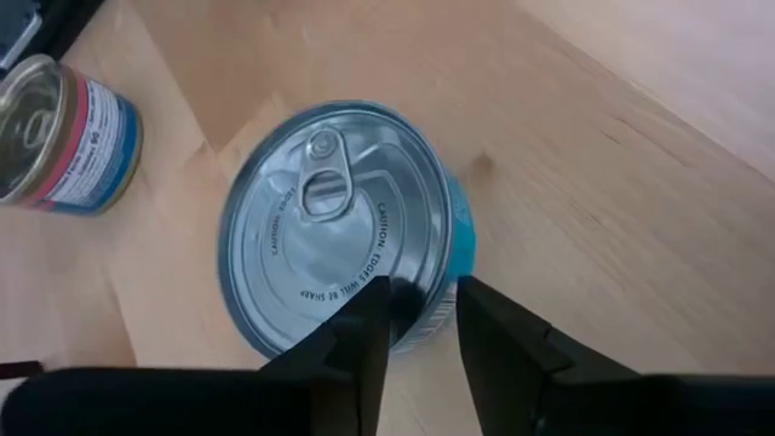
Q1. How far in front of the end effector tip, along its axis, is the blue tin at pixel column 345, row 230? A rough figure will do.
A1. Estimated 1 cm.

